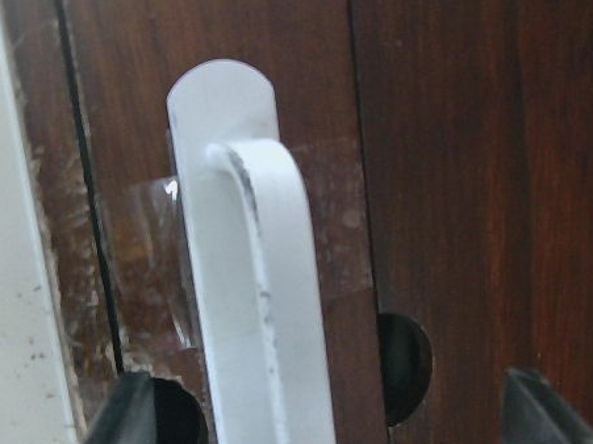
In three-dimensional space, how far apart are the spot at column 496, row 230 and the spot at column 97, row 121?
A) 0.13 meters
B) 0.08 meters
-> A
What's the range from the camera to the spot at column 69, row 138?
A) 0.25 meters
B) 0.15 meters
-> B
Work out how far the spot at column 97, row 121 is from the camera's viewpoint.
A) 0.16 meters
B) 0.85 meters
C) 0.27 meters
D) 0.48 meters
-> A
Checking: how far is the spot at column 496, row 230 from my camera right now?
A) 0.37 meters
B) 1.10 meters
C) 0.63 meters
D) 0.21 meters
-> D
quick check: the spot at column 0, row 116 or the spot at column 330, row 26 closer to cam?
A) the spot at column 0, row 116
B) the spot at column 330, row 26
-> A
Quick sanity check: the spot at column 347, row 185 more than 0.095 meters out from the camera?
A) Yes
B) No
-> A
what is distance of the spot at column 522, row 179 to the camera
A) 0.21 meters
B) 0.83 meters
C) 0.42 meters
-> A
